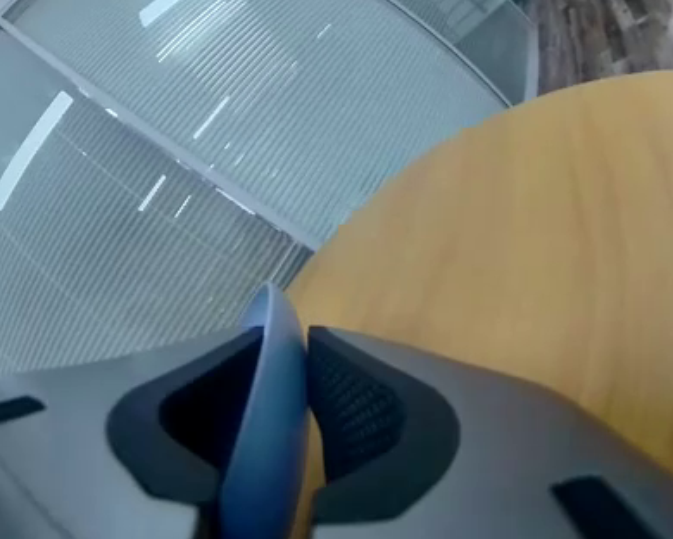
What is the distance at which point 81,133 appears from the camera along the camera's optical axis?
1.596ft

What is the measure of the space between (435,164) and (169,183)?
0.68 meters

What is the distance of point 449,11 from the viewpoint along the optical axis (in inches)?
35.08

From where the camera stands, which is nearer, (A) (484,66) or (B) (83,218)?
(B) (83,218)

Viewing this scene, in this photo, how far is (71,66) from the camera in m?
0.41

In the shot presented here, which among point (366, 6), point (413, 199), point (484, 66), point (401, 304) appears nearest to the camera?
point (401, 304)

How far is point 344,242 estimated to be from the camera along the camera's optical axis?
0.51 m

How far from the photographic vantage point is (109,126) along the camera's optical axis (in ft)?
1.70

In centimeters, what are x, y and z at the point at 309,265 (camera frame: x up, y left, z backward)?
(0.9, 6.3, -62.4)

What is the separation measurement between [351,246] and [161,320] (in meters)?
0.59

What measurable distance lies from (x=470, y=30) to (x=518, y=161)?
4.718 feet

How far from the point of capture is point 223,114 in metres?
0.63

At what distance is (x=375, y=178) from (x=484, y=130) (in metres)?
0.57

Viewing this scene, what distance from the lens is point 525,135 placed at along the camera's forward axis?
21.0cm

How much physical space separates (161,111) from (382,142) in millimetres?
735

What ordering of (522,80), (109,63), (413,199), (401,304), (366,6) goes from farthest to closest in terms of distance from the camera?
(522,80)
(366,6)
(109,63)
(413,199)
(401,304)

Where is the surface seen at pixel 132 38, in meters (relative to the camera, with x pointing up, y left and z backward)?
(0.727, 0.666, -0.469)

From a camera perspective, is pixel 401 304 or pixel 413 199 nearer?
pixel 401 304

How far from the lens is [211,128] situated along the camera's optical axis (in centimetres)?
62.6

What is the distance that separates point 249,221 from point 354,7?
38.46 inches

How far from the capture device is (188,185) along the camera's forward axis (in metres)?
0.64

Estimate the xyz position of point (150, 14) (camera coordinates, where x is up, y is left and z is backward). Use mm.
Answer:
(845, 625, -469)

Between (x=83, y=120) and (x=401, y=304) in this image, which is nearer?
(x=401, y=304)
